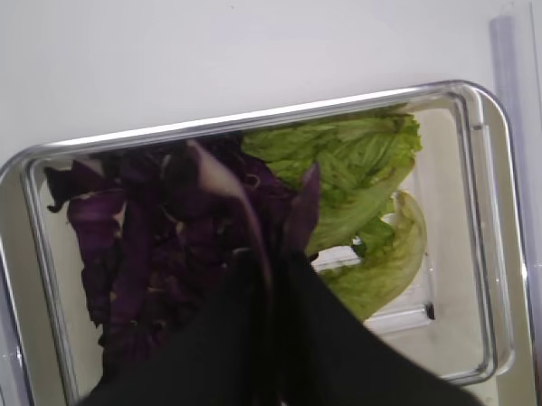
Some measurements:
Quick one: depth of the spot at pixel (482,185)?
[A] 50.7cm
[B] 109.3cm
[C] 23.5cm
[C] 23.5cm
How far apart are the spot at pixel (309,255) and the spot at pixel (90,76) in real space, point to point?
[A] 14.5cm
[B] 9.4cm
[A] 14.5cm
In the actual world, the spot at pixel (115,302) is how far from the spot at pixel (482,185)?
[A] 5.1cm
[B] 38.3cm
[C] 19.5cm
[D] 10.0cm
[C] 19.5cm
